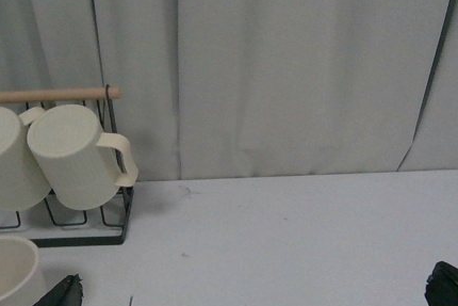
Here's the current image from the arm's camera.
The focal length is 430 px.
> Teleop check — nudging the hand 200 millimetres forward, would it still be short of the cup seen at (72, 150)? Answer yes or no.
yes
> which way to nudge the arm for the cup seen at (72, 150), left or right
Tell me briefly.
Left, I think.
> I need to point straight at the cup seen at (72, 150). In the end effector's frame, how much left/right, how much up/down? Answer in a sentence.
Move the gripper 136 millimetres to the left and 112 millimetres down.
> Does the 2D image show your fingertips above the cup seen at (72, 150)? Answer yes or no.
No.
